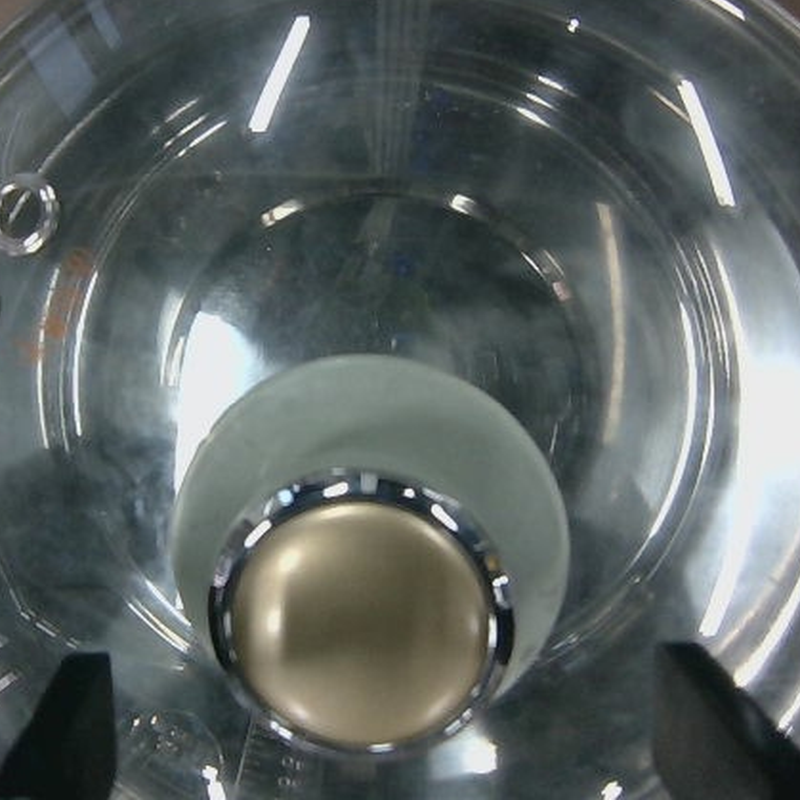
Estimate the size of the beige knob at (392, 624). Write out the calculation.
Actual size: about 3.6 cm
Edges: (231, 624), (487, 624)
Apparent size = 487 - 231 = 256 px
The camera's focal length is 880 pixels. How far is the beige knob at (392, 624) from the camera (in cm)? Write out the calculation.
Depth = focal length * actual size / apparent size = 880 * 3.6 / 256 = 12.4 cm
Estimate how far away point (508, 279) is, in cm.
26.6
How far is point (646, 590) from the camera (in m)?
0.250
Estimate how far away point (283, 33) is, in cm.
20.0
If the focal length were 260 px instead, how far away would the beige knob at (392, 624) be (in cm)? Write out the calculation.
Depth = focal length * actual size / apparent size = 260 * 3.6 / 256 = 3.7 cm
